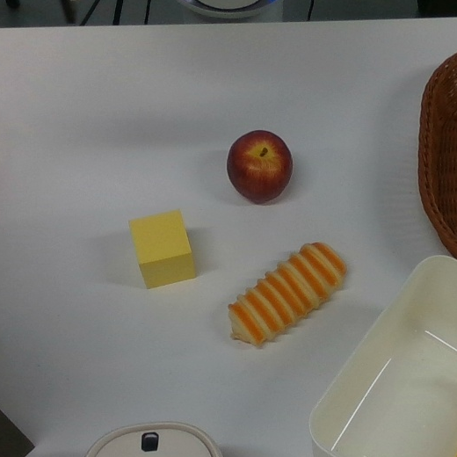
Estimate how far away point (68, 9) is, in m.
0.672
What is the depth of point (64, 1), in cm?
66.3
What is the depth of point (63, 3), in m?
0.666
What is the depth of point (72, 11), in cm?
68.1
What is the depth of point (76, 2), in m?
0.671
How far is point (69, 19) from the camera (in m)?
0.684
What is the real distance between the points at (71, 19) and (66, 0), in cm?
2.2
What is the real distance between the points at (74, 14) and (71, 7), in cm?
0.8
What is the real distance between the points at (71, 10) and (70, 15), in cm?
0.5
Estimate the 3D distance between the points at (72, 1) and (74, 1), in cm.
0.1
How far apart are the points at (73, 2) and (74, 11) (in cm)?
1.1
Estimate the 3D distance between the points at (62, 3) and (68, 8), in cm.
0.7
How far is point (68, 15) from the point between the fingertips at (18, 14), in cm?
4.8
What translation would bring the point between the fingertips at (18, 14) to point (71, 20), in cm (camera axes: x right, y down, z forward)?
4.8, 0.7, -0.5
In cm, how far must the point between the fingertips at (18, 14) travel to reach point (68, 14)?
4.9
